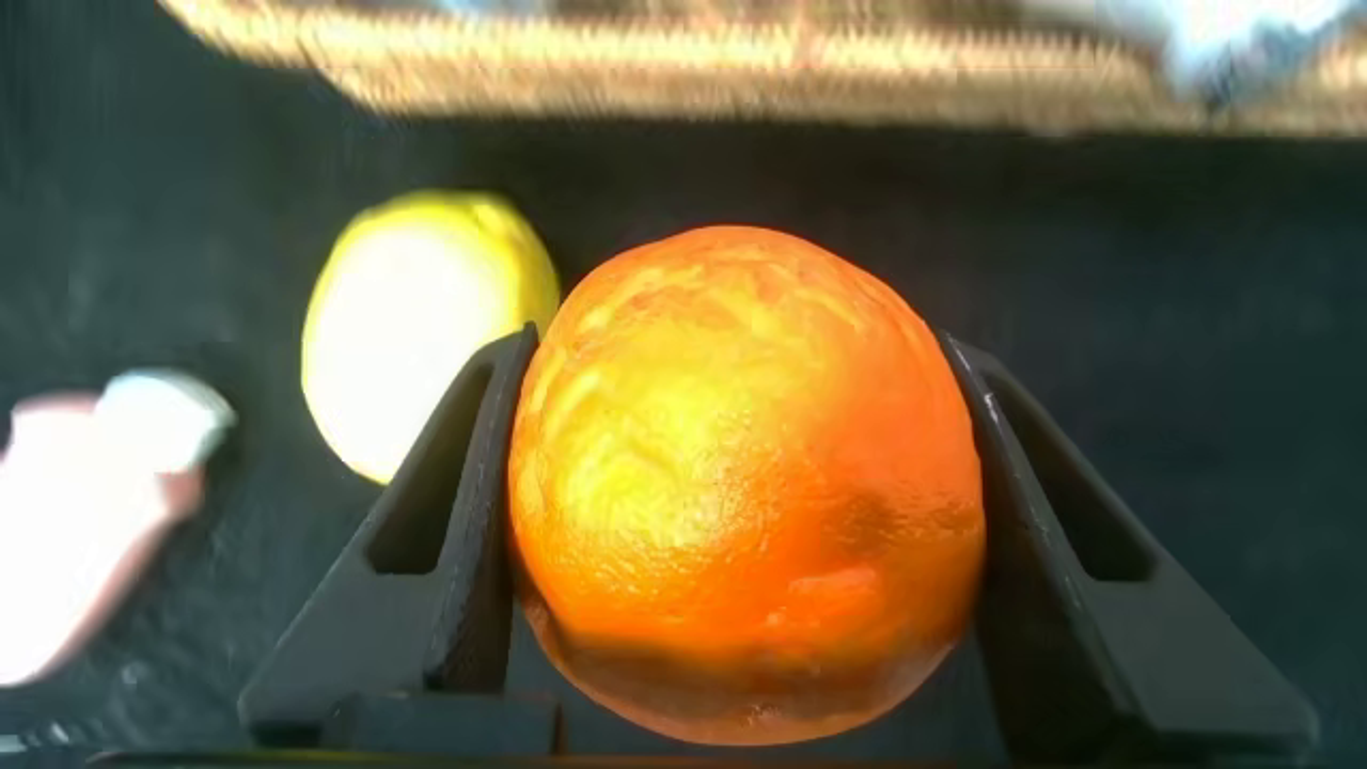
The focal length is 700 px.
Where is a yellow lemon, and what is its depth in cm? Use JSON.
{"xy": [417, 321], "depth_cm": 16.2}
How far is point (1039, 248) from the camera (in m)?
0.21
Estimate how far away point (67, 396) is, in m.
0.22
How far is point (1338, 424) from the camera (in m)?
0.22
